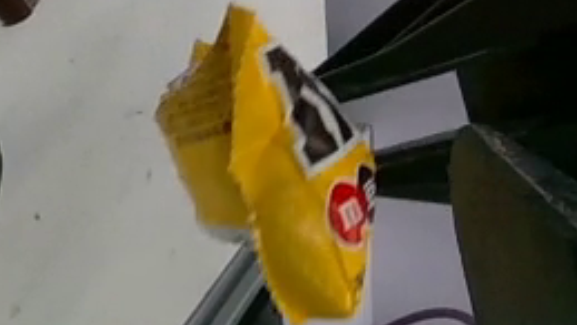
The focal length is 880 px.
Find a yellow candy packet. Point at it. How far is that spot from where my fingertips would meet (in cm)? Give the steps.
Where the fingertips would meet: pixel (219, 140), depth ~ 14.9 cm
Yellow candy packet: pixel (275, 165), depth ~ 16.3 cm
Forward = object depth - fingertip depth = 16.3 - 14.9 = 1.4 cm
Right of the fingertips ~ 1.0 cm
Down from the fingertips ~ 0.6 cm
Total distance = sqrt(forward**2 + right**2 + down**2) = sqrt(1.4**2 + 1.0**2 + 0.6**2) = 1.8 cm
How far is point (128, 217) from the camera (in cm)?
41.0
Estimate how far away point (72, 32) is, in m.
0.35
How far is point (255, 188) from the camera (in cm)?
16.1
